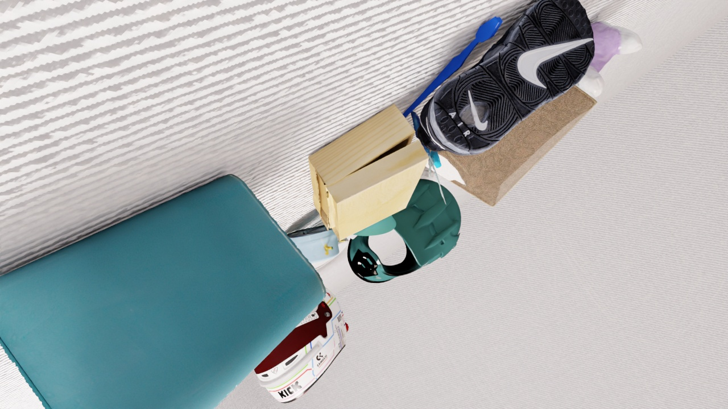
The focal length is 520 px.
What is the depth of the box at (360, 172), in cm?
70.6
